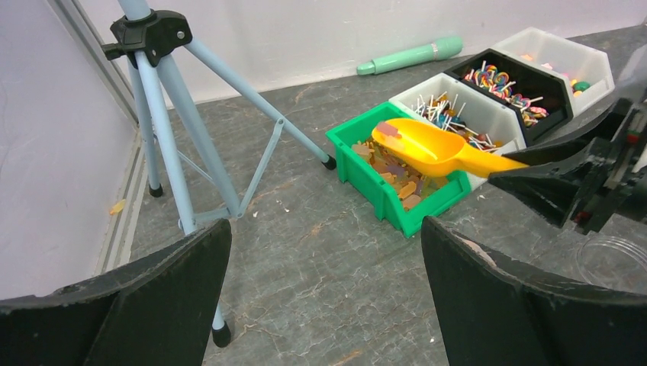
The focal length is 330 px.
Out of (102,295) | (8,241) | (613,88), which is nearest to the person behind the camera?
(102,295)

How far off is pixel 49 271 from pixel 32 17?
36.0cm

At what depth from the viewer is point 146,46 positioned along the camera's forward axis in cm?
25.3

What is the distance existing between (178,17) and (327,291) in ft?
1.07

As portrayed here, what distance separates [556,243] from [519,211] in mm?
59

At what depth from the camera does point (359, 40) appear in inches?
27.10

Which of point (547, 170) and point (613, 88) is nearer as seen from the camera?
point (547, 170)

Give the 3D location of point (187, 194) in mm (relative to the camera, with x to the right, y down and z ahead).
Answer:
(-131, 9, 306)

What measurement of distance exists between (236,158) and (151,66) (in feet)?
1.03

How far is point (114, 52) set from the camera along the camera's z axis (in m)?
0.27

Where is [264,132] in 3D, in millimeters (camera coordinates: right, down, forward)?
(-119, -97, 613)

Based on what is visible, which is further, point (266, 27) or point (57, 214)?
point (266, 27)

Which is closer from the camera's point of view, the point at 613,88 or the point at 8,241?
the point at 8,241

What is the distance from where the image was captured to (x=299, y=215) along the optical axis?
0.48 m

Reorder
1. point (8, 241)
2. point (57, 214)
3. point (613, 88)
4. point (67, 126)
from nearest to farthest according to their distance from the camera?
point (8, 241)
point (57, 214)
point (67, 126)
point (613, 88)

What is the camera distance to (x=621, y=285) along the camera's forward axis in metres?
0.38

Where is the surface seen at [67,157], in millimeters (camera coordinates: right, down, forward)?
(-393, -40, 491)

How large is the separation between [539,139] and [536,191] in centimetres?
24.8

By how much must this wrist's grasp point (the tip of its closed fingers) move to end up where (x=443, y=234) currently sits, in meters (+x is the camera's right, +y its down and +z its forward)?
(0.044, 0.000, -0.030)

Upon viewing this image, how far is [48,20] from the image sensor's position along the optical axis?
502mm

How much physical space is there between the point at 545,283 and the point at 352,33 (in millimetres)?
684

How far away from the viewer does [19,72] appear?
0.43 m

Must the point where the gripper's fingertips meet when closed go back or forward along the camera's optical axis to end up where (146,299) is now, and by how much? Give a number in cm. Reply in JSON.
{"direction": "back", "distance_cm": 7.0}

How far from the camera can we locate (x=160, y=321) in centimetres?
8.5

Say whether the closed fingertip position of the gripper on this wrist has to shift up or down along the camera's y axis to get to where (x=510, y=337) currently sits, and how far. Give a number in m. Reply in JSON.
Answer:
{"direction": "down", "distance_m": 0.017}

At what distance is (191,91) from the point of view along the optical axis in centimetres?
69.8

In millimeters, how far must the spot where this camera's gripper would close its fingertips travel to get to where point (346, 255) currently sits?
298
